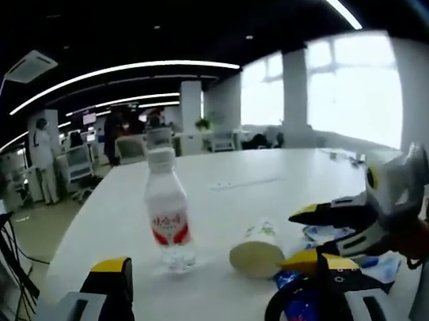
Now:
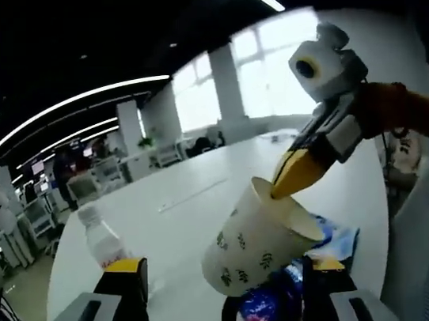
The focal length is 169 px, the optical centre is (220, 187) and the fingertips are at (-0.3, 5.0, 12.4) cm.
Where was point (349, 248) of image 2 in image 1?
[391, 275]
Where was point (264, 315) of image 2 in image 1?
[307, 318]
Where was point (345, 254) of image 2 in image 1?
[387, 279]
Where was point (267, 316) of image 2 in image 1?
[308, 319]
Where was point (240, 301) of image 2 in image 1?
[286, 300]
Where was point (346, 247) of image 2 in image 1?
[389, 274]
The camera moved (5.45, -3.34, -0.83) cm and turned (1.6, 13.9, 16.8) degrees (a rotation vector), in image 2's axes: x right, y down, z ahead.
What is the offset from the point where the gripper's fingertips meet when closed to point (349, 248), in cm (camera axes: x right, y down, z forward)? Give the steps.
In image 1: (391, 275)
Lens distortion: too large to triangulate
Depth ~ 19.0 cm
Right of the camera ~ 19.9 cm
Down from the camera ~ 9.4 cm
From the fingertips = (right, down, depth) - fingertips = (19.9, 9.4, 19.0) - (-0.3, 5.0, 12.4) = (20.2, 4.4, 6.6) cm
Would the fingertips close on that exact spot? no
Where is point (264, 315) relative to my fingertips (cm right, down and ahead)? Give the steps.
In image 1: (307, 318)
Lens distortion: too large to triangulate
Depth ~ 14.9 cm
Right of the camera ~ 5.2 cm
Down from the camera ~ 15.0 cm
From the fingertips = (right, down, depth) - fingertips = (5.2, 15.0, 14.9) - (-0.3, 5.0, 12.4) = (5.5, 10.0, 2.5) cm
Would the fingertips close on that exact spot? no
